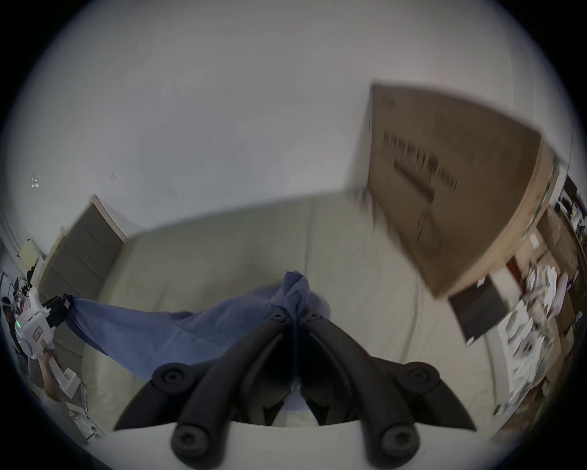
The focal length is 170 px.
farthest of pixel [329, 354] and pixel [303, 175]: Pixel [303, 175].
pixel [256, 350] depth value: 0.063 metres.
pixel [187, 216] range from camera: 0.790 metres.
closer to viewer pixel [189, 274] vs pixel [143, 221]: Pixel [189, 274].
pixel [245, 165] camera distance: 0.658 metres.
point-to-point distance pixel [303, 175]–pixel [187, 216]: 0.616 metres.
